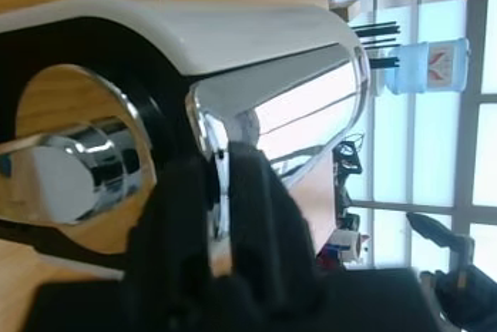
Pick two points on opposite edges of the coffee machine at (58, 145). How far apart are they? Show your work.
Physical span ~ 10.2 cm
Opposite edges: (58, 2), (58, 257)
Apparent span = 257 - 2 = 255 px
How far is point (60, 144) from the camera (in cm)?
12.0
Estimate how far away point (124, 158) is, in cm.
12.7
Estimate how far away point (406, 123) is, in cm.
244.6
